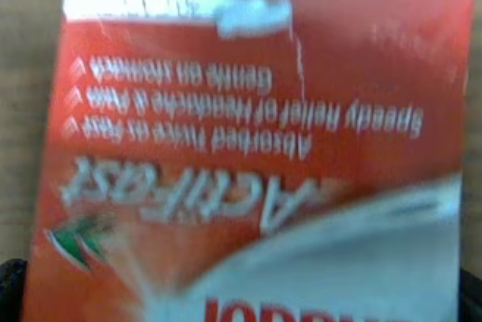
[request] How long is a straight line from the fingertips to the red Panadol box near (254, 143)?
[reply] 3.6 centimeters
